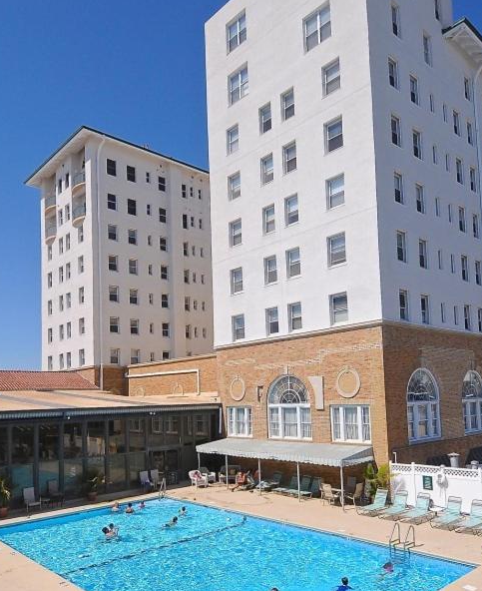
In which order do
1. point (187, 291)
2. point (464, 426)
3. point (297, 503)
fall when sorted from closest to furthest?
point (297, 503), point (464, 426), point (187, 291)

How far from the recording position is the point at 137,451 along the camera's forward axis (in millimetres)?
28243

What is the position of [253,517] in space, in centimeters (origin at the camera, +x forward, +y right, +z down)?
(2181, 49, 840)

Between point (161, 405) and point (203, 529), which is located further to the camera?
point (161, 405)

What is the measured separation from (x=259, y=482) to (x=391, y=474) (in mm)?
6868

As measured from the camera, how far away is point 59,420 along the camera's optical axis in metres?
25.2

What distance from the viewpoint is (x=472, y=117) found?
109 feet

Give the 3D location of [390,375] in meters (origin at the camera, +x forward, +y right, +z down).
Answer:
(23.93, 6.20, 3.33)

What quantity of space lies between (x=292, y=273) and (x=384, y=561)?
49.2 ft

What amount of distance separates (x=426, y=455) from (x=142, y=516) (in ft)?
40.2

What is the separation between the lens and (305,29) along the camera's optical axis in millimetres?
28783

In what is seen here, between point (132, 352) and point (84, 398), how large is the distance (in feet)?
47.7

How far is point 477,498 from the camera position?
65.8ft

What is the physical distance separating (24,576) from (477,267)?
26.2 metres

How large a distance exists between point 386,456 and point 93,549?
11641mm

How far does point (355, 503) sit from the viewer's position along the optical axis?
23011 mm

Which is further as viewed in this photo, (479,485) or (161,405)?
(161,405)

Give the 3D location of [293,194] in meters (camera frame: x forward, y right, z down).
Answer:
(28.67, 2.61, -5.00)

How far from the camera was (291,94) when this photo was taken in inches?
1162

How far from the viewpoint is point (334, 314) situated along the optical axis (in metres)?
26.3

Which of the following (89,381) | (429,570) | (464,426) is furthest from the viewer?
(89,381)

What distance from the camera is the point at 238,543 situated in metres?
18.8
